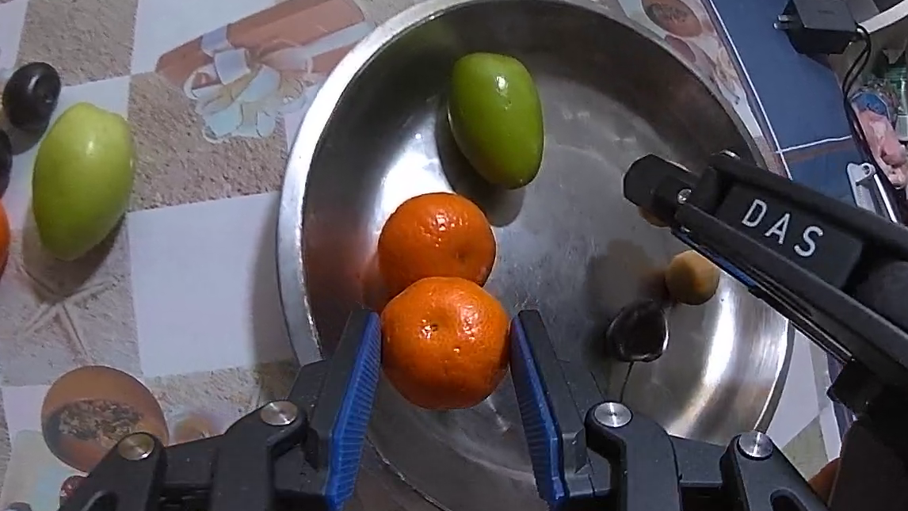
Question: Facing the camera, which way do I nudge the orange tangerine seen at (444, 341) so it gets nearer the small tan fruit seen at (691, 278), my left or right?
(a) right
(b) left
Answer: (b)

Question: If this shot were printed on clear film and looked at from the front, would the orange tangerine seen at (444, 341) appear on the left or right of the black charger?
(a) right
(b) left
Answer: (b)

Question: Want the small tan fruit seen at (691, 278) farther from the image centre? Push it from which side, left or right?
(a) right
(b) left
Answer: (b)

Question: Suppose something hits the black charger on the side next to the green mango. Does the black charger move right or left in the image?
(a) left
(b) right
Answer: (b)

